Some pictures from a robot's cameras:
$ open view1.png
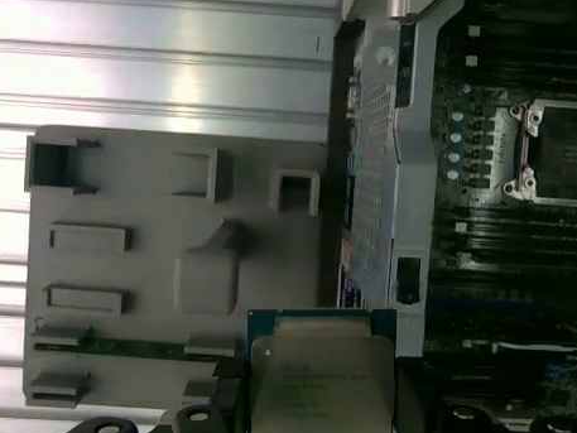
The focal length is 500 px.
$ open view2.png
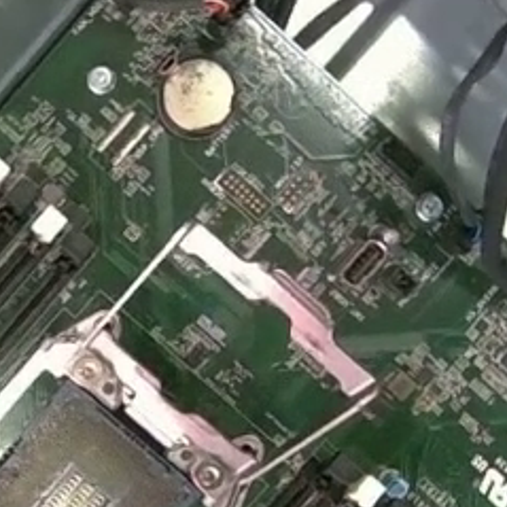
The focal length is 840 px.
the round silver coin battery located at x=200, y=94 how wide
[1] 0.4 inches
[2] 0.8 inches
2
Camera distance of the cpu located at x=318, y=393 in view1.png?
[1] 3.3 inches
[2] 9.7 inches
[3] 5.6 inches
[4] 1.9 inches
3
